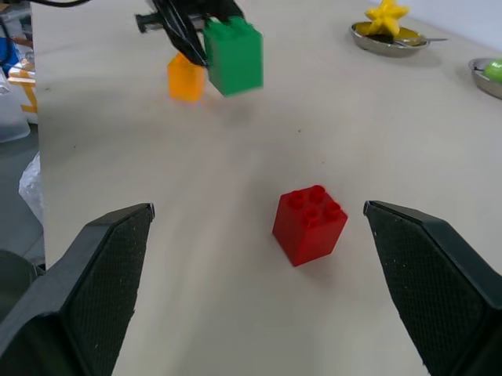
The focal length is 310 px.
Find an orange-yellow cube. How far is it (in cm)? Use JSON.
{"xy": [186, 77], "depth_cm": 33.2}
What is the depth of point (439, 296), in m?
0.068
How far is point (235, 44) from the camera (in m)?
0.213
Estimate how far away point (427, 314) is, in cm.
7.1
